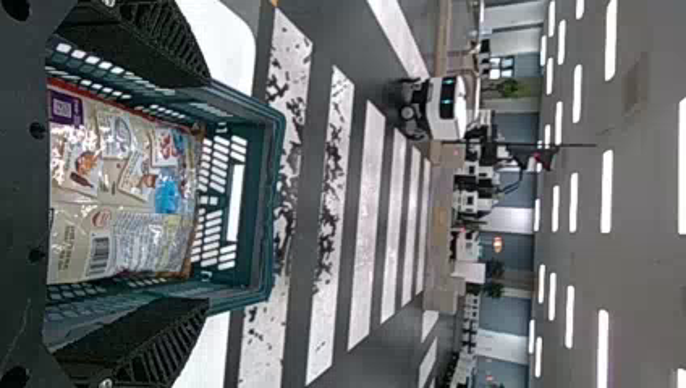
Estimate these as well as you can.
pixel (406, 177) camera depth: 467 cm.
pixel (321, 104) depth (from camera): 239 cm.
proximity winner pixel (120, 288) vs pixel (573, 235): Pixel (120, 288).
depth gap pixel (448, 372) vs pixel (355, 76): 688 cm.
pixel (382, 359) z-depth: 405 cm.
